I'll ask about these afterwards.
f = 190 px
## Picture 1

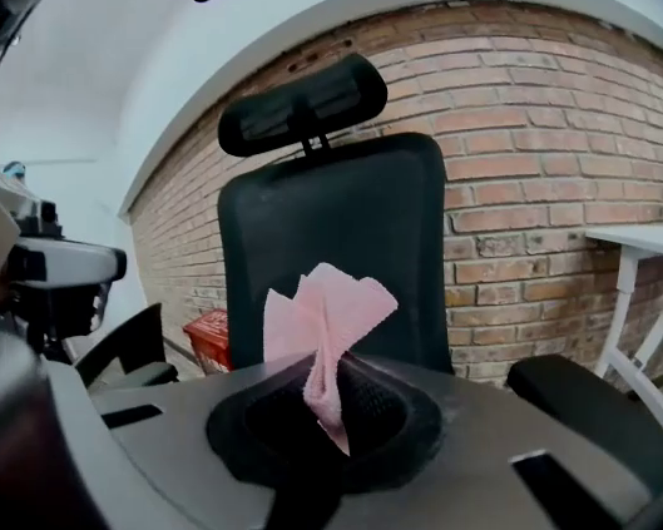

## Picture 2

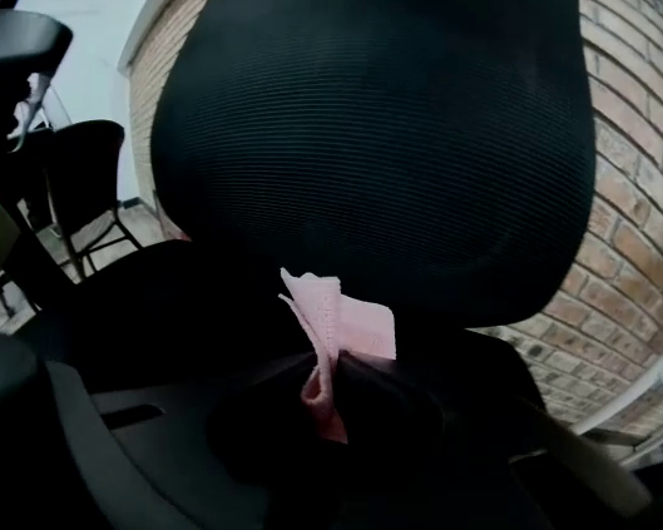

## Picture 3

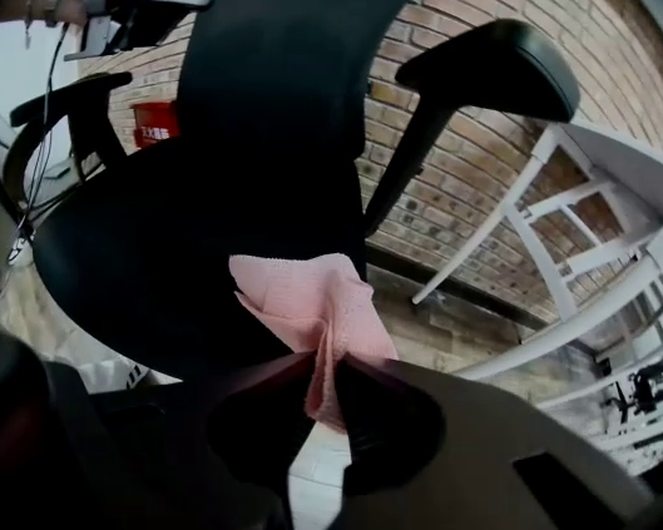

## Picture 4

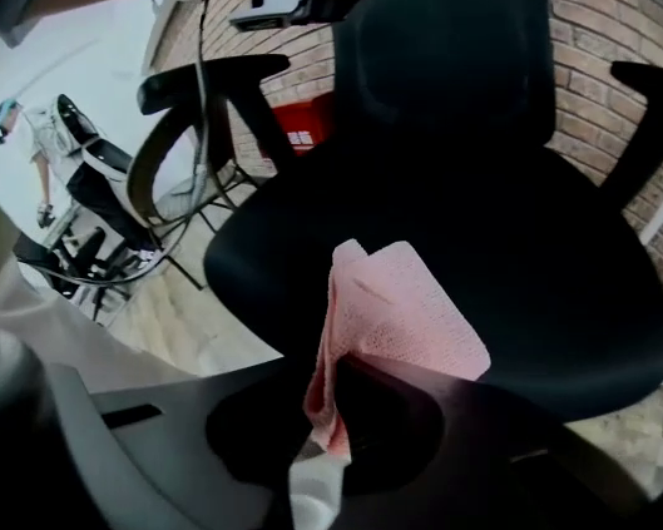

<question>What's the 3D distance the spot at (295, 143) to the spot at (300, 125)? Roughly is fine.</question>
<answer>Around 4 in, point to point.</answer>
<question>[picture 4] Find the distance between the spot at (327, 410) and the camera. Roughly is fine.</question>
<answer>Roughly 4 in from the viewpoint.</answer>
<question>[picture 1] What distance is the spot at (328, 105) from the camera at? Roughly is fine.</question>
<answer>Around 13 in.</answer>
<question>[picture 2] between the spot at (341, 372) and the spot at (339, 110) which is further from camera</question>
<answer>It's the spot at (339, 110).</answer>
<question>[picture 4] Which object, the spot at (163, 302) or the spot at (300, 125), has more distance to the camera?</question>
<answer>The spot at (163, 302), I'd say.</answer>
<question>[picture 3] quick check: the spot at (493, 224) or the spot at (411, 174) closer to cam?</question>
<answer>The spot at (411, 174) sits closer.</answer>
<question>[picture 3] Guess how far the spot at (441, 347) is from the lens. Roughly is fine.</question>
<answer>Its depth is about 27 in.</answer>
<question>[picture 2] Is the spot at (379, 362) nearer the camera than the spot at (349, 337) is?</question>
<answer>yes</answer>
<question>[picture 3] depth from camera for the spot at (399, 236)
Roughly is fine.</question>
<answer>Close to 29 in.</answer>
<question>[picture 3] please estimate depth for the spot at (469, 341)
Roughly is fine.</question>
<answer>That's 28 in.</answer>
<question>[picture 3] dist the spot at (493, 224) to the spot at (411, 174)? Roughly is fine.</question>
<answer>15 in</answer>
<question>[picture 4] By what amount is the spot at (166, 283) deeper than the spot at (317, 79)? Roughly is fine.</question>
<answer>Roughly 16 in farther from the camera.</answer>
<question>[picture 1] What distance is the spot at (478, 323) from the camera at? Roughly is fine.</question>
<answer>Approximately 17 in.</answer>
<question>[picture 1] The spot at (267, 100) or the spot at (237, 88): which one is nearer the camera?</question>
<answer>The spot at (267, 100).</answer>
